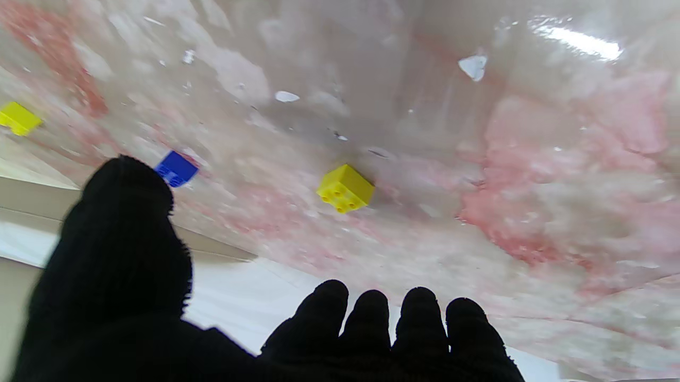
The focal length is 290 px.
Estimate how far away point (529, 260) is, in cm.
25.3
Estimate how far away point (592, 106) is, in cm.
13.6
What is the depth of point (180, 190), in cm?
37.7
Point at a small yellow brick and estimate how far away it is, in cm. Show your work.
Pixel: (346, 190)
Opposite edges: (325, 175), (365, 205)
Size in the image = √((365 − 325)² + (205 − 175)²) = 50 px
True size ≈ 4.1 cm
Distance = focal length × true size / size in the image = 290 × 4.1 / 50 = 23.8 cm
